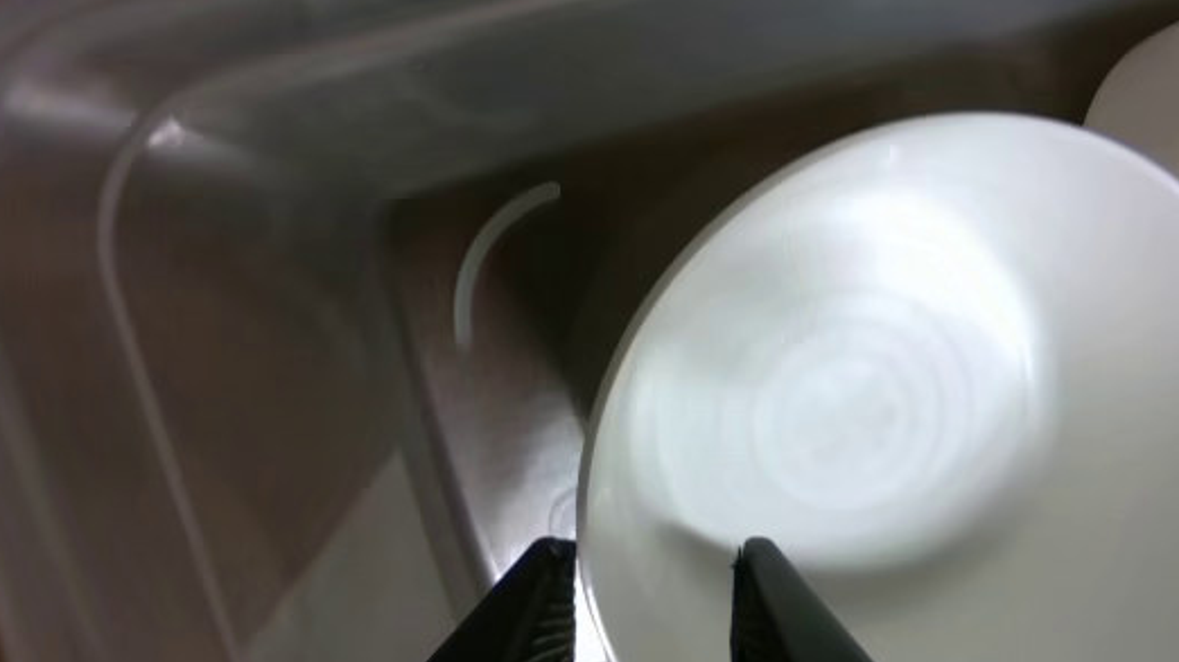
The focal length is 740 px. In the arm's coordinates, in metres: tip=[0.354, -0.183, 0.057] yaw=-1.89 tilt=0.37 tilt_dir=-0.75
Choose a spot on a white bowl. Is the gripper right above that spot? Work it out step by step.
White bowl: pixel (945, 385)
Where the gripper would land: (602, 486)
Error right in the image ≈ 0.061 m
Error up in the image ≈ 0.018 m
Image right, in the arm's axes = (cos(yaw), sin(yaw)) = (cos(-1.89), sin(-1.89)) = (-0.314, -0.949)
Image up, in the arm's axes = (-sin(yaw), cos(yaw)) = (0.949, -0.314)
Move = error right · image right + error up · image up = 0.061 · (-0.314, -0.949) + 0.018 · (0.949, -0.314) = (-0.002, -0.064) m
Goal = tip + move = (0.354, -0.183) + (-0.002, -0.064) = (0.352, -0.247) m
Distance to move = √((-0.002)² + (-0.064)²) = 0.064 m
Lined up (within 0.02 m)? 0.064 ≥ 0.02, so no
